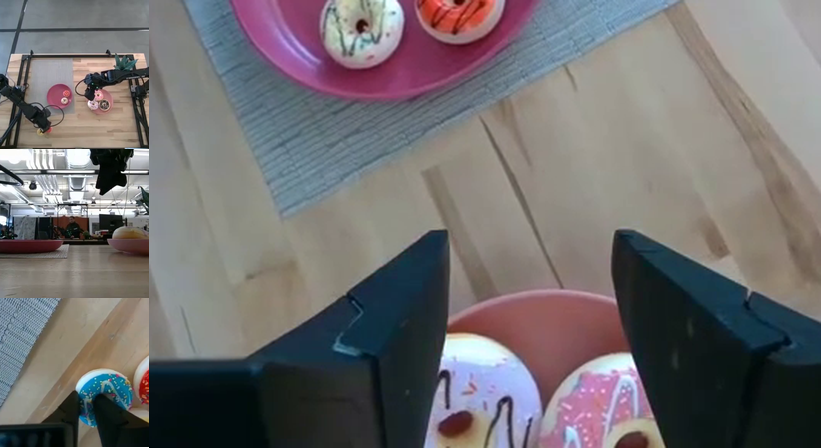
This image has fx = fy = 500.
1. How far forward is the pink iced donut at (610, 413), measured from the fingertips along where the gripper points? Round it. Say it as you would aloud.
seven centimetres
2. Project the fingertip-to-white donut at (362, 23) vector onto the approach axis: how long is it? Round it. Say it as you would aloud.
twenty centimetres
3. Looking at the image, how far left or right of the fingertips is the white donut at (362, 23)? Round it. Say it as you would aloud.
nine centimetres left
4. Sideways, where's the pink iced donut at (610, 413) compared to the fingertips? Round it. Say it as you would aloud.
four centimetres right
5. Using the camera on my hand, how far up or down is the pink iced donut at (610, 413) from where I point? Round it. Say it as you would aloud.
eleven centimetres down
